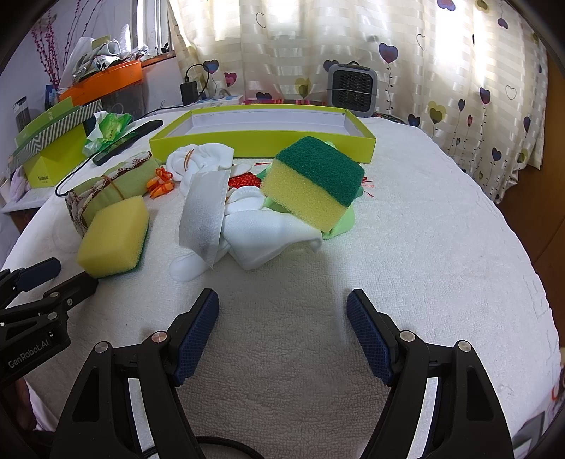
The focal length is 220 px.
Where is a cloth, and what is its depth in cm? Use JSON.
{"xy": [283, 381], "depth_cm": 8.9}
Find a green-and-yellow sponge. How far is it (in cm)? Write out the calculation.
Position in the image: (310, 179)
Edge pixels: (276, 155), (349, 204)
Size in the image = √((349 − 276)² + (204 − 155)²) = 88 px
Physical size ≈ 4.7 cm
Distance from the camera = focal length × physical size / size in the image = 220 × 4.7 / 88 = 11.8 cm
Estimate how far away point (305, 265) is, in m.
0.138
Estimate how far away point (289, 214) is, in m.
0.127
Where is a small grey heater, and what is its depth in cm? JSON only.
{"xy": [352, 85], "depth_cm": 39.0}
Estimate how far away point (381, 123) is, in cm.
38.7
